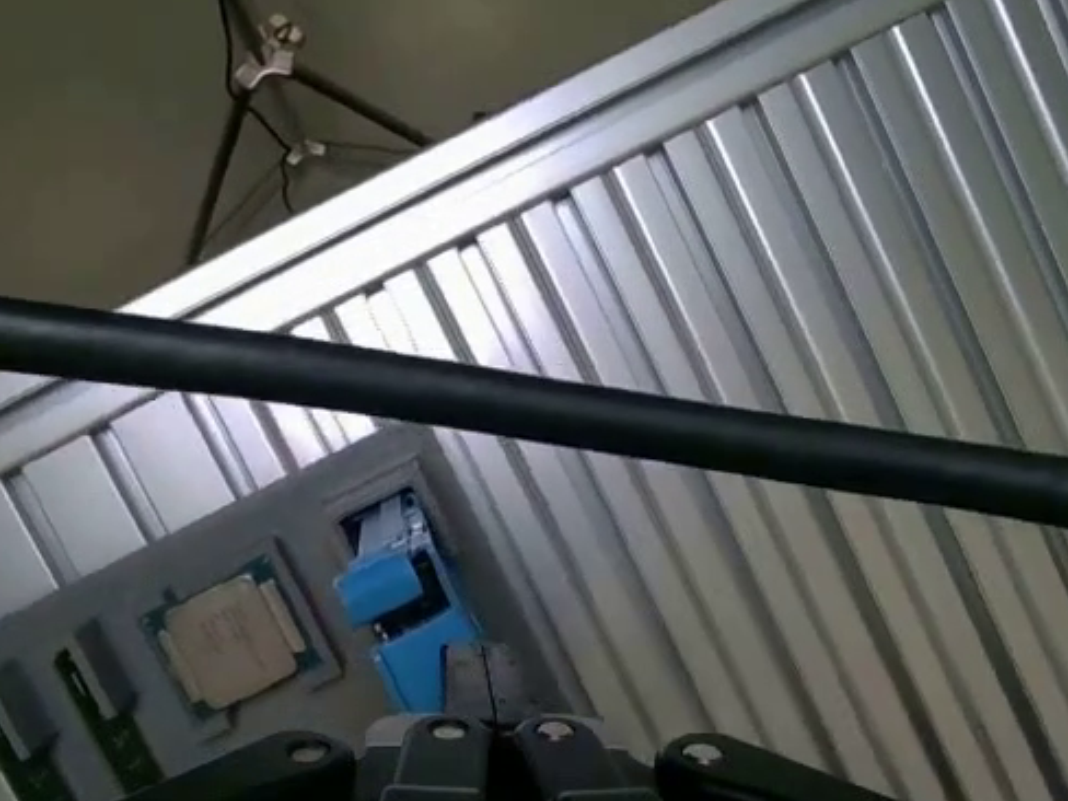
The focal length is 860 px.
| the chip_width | 4.9 centimeters |
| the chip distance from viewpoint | 31.5 centimeters |
